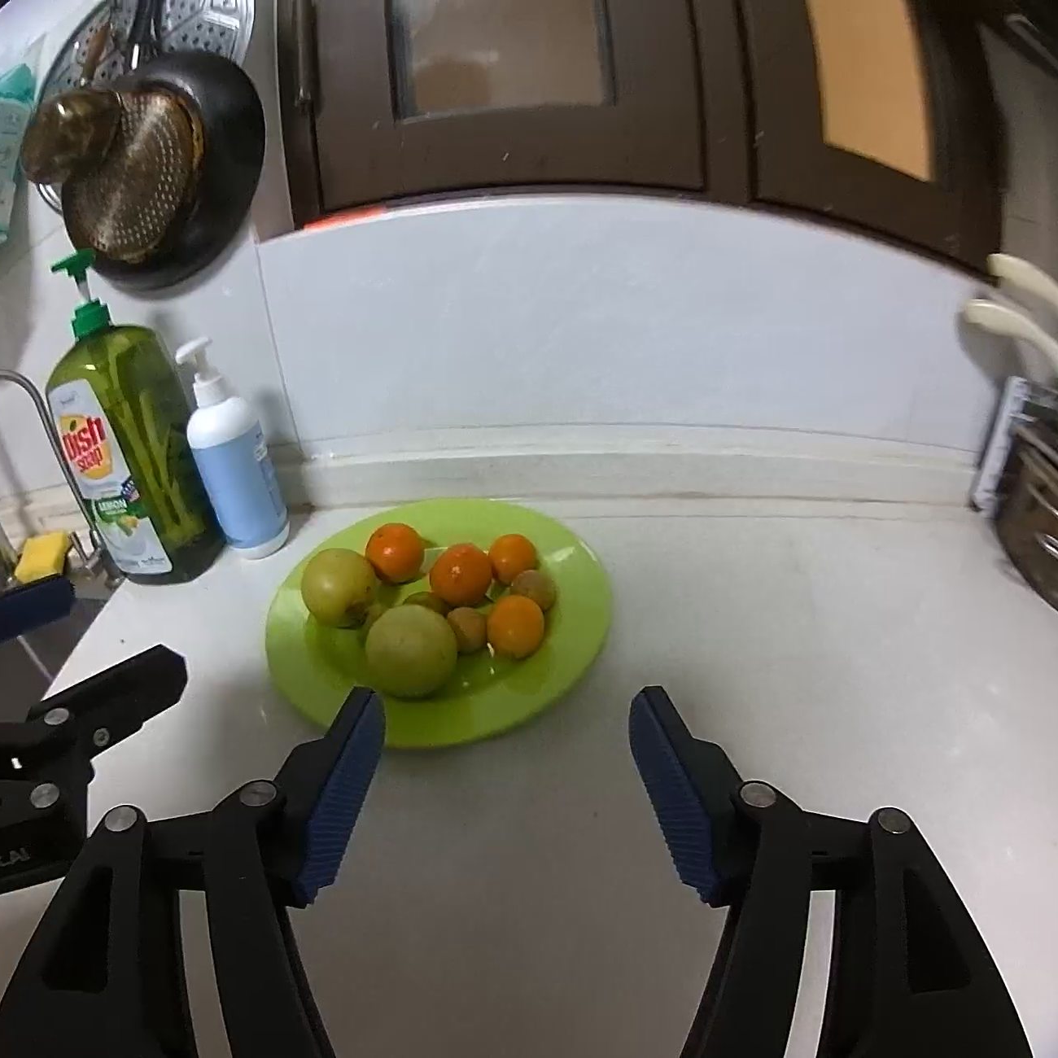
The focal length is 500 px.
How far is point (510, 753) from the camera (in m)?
0.244
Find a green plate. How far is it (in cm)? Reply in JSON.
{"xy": [316, 662], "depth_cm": 28.2}
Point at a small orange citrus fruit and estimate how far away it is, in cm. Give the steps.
Pixel: (393, 548)
Opposite edges: (388, 581), (400, 523)
Span in pixels = √((400 - 388)² + (581 - 523)²) = 59 px
Physical span ≈ 4.0 cm
Depth = focal length · physical span / span in pixels = 500 · 4.0 / 59 = 33.9 cm
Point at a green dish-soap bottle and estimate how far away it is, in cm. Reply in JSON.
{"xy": [117, 402], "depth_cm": 27.1}
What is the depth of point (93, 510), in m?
0.320
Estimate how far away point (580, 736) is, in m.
0.249
